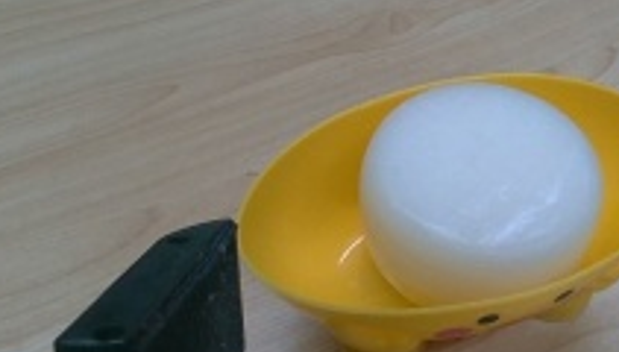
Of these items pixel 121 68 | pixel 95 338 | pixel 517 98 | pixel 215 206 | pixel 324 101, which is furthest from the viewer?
pixel 121 68

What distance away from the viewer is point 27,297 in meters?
0.226

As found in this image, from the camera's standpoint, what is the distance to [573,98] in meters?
0.193

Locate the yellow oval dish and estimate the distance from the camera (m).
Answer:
(306, 218), 0.189 m

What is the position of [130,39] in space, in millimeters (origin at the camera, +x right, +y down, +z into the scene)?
(-80, -62, 309)

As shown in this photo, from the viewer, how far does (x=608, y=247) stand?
16.5cm

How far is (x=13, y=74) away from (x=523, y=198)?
23.7cm

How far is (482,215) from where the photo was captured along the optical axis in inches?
6.07

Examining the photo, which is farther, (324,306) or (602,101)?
(602,101)

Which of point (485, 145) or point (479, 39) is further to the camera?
point (479, 39)

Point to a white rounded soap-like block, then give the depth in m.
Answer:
[482,189], 0.157 m

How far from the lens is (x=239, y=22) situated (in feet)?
1.020

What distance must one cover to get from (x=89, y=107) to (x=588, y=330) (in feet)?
0.709

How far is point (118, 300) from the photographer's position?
7.6 centimetres

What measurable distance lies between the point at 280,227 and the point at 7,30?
0.205m

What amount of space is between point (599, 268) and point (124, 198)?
0.568 ft

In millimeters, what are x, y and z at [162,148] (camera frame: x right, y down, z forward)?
(-57, -11, 265)

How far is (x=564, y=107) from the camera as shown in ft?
0.637

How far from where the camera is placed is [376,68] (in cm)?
28.4
